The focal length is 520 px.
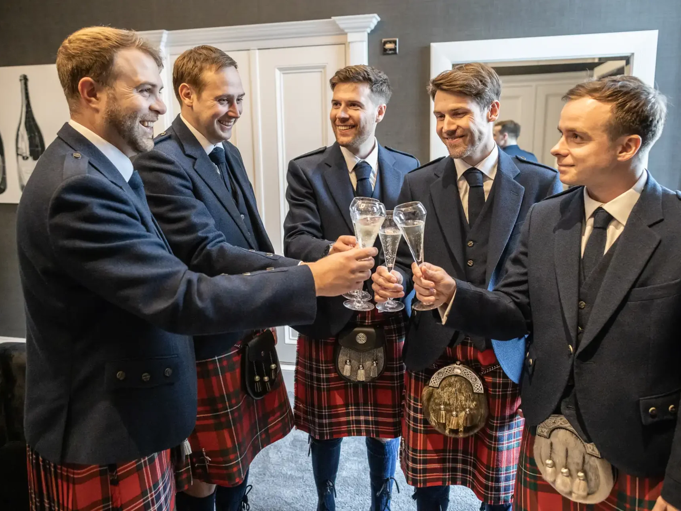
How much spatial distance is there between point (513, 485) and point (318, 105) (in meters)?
2.54

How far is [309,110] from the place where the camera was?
343 centimetres

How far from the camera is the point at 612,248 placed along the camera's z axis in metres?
1.29

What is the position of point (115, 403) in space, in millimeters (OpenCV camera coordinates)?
(-534, 351, 1239)

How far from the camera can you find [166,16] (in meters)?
3.49

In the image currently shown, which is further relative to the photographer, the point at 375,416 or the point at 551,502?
the point at 375,416

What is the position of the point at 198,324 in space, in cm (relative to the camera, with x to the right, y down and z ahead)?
(-33, 16, 120)

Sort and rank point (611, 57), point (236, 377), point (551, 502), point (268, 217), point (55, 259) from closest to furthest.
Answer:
point (55, 259) < point (551, 502) < point (236, 377) < point (611, 57) < point (268, 217)

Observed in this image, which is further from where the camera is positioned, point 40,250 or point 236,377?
point 236,377

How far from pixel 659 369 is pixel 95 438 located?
133cm

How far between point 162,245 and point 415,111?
94.0 inches

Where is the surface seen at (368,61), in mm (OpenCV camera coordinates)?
(179, -1219, 3255)

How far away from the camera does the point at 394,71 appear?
10.6 ft

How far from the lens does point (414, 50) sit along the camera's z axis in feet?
10.5

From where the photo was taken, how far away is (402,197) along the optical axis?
6.21 feet

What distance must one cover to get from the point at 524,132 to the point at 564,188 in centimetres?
76

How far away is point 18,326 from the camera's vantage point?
4.30 meters

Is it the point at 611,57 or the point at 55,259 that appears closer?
the point at 55,259

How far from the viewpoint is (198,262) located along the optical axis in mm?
1695

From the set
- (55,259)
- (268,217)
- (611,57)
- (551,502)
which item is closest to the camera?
(55,259)

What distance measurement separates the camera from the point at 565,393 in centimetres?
133

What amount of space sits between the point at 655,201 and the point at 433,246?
2.26 feet

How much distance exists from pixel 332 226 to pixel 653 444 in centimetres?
127
